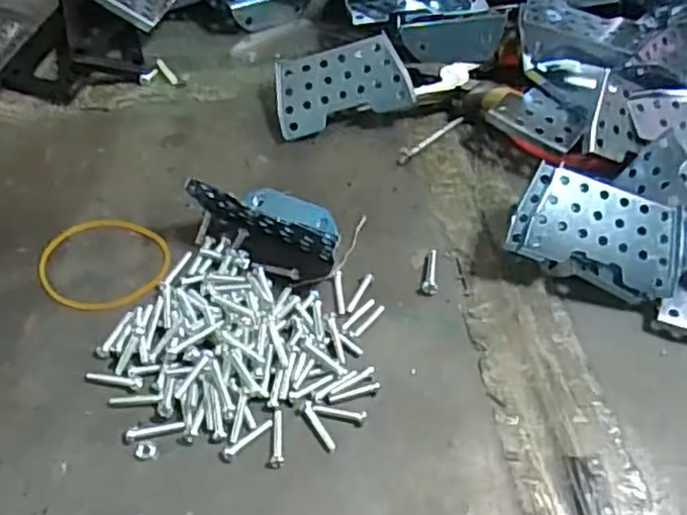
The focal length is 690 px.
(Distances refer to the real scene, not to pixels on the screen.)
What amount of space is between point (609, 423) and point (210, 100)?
26.3cm

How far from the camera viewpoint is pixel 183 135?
36.9cm

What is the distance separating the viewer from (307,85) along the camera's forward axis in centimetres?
37.6

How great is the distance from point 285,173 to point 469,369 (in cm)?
13.8

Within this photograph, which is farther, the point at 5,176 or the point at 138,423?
the point at 5,176

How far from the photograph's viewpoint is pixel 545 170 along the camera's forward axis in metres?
0.320

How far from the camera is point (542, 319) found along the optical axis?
12.73 inches

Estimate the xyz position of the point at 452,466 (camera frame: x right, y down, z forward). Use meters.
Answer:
(0.044, 0.084, 0.279)

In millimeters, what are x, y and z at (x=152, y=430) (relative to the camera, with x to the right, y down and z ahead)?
(-77, 70, 275)

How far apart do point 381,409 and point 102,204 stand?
0.169m

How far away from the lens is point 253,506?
262 mm

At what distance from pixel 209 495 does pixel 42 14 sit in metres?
0.297

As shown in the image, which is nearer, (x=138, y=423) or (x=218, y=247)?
(x=138, y=423)

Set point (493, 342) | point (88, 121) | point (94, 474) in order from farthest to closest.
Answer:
point (88, 121)
point (493, 342)
point (94, 474)

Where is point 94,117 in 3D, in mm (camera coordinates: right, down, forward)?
(-135, -76, 370)

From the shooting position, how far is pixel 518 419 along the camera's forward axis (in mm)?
291

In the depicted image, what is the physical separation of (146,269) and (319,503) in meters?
0.134

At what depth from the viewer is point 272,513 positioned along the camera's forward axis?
26.2 cm

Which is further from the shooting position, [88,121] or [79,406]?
[88,121]

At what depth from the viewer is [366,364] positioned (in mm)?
297

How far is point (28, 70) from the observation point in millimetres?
381

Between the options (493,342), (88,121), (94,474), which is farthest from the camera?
(88,121)

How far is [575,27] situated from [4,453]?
352 mm
